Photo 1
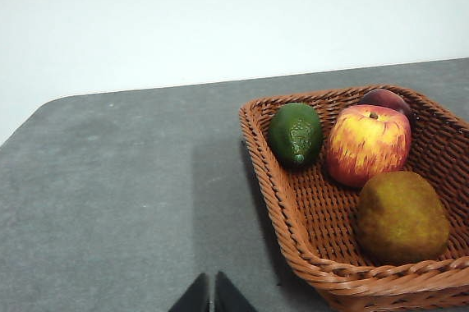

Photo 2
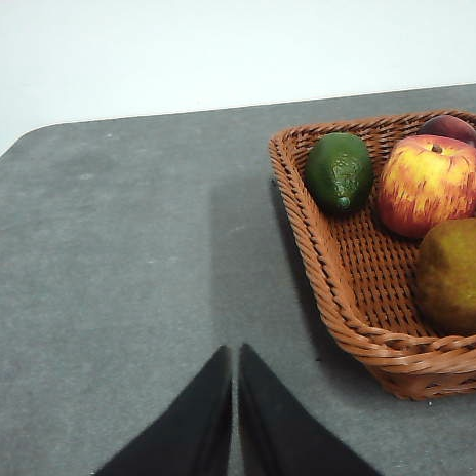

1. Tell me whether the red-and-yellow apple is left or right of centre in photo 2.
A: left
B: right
B
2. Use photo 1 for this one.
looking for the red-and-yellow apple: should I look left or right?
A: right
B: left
A
